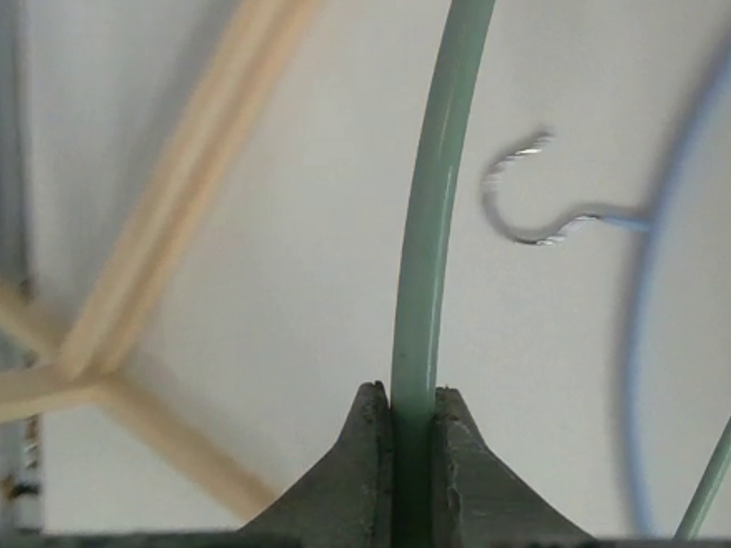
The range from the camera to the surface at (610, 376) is 34.0 centimeters.
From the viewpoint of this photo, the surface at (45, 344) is 41.8 centimeters away.
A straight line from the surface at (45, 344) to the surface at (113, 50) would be 17.4 centimeters long.
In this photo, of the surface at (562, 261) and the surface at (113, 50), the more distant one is the surface at (113, 50).
